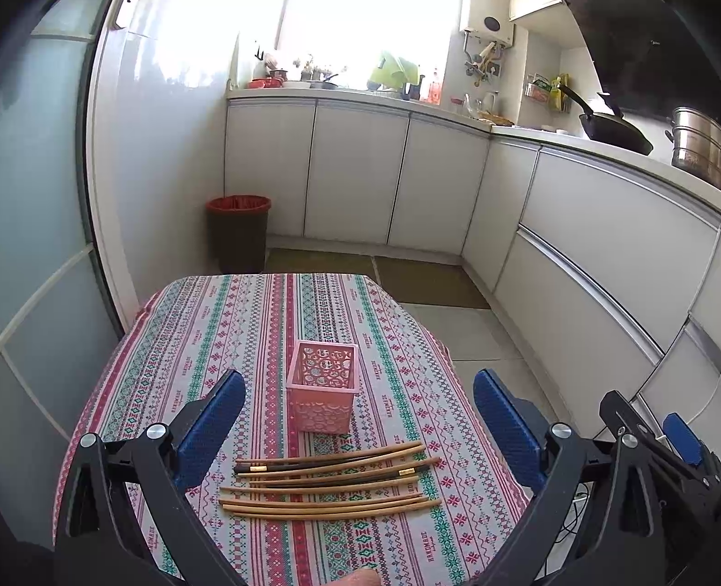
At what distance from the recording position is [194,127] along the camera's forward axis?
728 millimetres

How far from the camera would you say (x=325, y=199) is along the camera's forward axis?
1.232 metres

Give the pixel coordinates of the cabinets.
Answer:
[357, 174]

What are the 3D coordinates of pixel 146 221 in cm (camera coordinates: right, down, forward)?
(-58.3, -19.5, 58.7)

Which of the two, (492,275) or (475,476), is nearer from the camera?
(475,476)

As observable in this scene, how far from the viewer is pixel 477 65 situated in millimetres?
1240

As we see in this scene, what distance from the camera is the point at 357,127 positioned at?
1.061 metres

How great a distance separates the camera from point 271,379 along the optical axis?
404 millimetres

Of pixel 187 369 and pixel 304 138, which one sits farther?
pixel 304 138

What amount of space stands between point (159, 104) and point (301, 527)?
93.1 centimetres

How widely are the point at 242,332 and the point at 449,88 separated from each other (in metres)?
1.816

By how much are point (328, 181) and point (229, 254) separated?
533 mm

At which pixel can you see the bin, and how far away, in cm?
(238, 233), 100.5 cm

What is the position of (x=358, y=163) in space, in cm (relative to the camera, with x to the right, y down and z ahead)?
(-0.7, -57.0, 114.9)

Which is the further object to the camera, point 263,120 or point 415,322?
point 263,120

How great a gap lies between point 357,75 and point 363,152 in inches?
30.68

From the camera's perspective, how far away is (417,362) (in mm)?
480

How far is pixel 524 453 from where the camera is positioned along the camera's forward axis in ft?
0.220

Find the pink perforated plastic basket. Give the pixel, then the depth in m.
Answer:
(322, 391), 0.282 m

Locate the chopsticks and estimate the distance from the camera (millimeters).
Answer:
(333, 480), 282 millimeters

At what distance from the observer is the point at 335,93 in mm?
961

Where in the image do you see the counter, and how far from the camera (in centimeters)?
(187, 343), 42.8 centimeters
